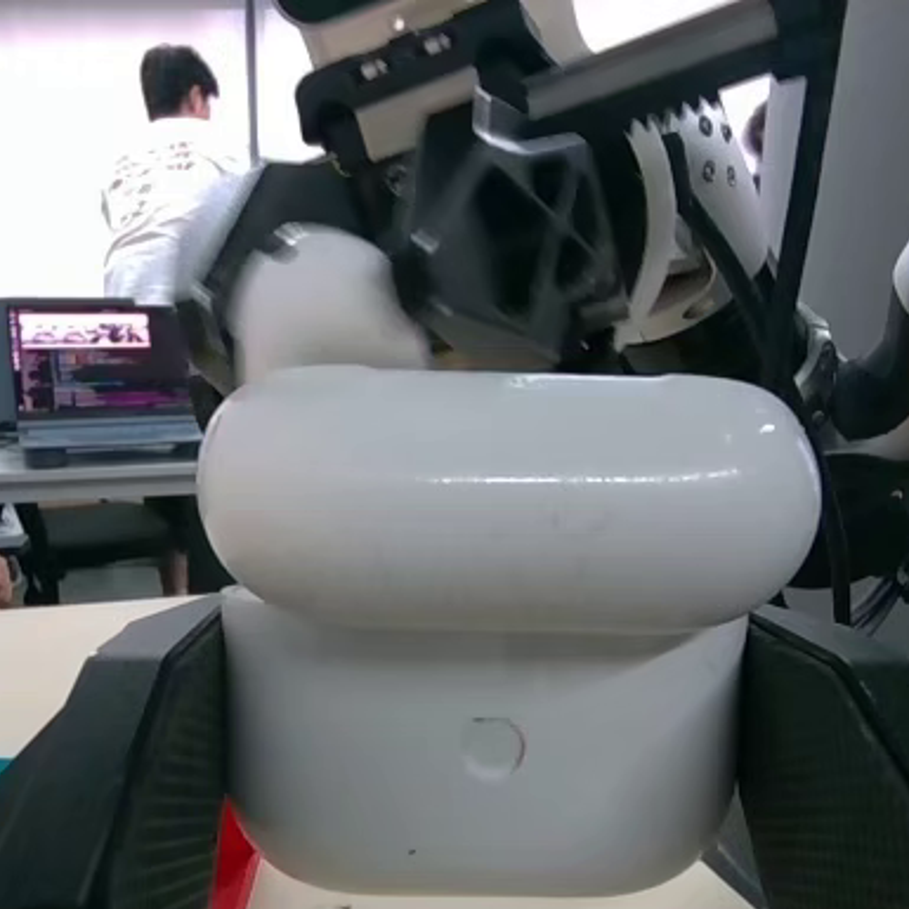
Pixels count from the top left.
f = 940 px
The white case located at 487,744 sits 8.6 cm from the camera.
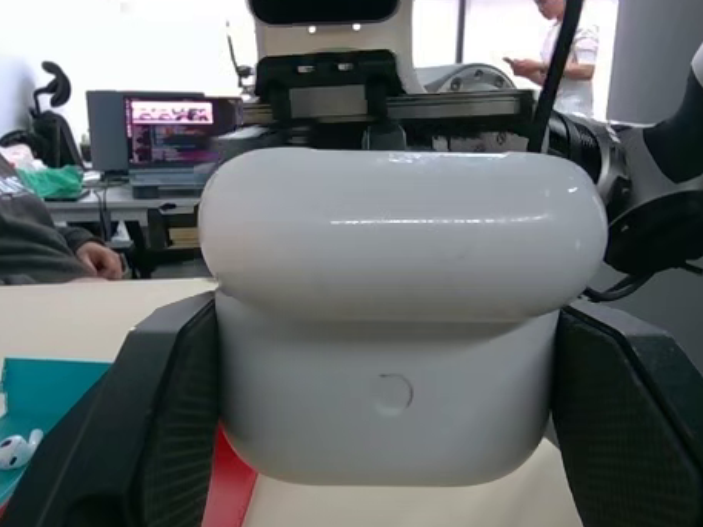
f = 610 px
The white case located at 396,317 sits 7.8 cm from the camera.
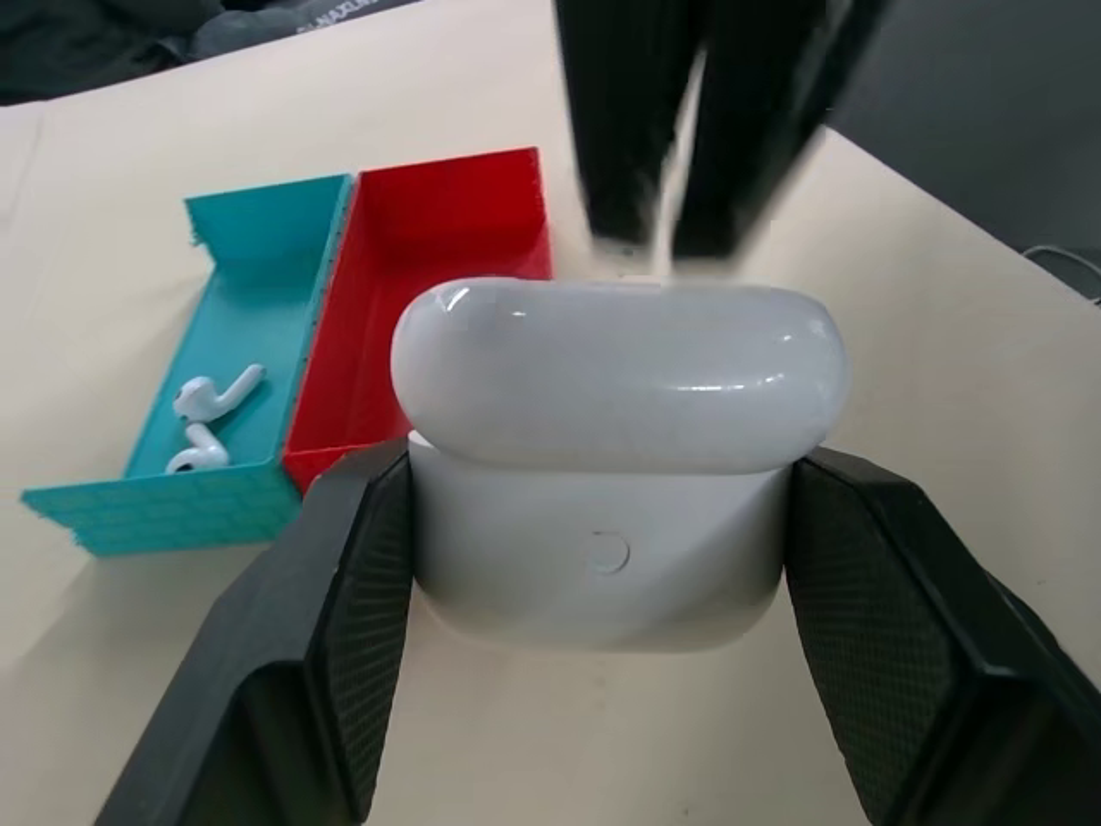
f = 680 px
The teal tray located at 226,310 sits 35.4 cm from the camera.
